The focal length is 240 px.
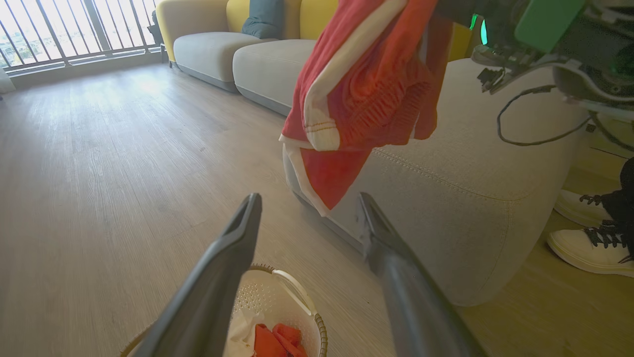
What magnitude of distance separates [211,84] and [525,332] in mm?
2169

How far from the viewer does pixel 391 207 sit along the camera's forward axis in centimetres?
43.9

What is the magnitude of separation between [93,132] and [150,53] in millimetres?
1966

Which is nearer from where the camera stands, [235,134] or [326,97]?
[326,97]

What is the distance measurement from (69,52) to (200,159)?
2.71 meters

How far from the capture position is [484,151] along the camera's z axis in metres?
0.39

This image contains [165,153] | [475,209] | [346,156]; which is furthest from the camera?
[165,153]

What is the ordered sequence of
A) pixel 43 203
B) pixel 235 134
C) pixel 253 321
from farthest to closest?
1. pixel 235 134
2. pixel 43 203
3. pixel 253 321

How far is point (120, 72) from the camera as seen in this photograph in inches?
98.96

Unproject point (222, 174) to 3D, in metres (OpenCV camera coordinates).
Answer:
(-0.374, 0.011, 0.976)

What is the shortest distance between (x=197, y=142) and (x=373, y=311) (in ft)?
3.52

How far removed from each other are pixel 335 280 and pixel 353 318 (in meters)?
0.10

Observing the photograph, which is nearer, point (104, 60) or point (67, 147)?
point (67, 147)

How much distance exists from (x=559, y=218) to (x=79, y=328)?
1.36 meters

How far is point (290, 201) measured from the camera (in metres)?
0.84

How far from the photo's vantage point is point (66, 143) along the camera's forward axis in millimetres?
1216

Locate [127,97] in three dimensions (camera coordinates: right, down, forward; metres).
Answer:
(-1.410, -0.554, 1.787)

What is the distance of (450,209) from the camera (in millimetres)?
366

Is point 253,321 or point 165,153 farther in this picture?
point 165,153

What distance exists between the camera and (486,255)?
35.7cm

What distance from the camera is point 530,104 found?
0.54 meters

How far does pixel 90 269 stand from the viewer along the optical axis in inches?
24.49

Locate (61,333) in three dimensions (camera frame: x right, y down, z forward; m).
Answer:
(-0.555, 0.356, 0.492)
